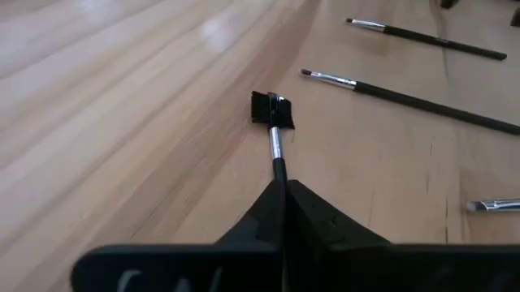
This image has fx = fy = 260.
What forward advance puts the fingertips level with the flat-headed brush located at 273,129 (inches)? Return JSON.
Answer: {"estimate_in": 0.4}
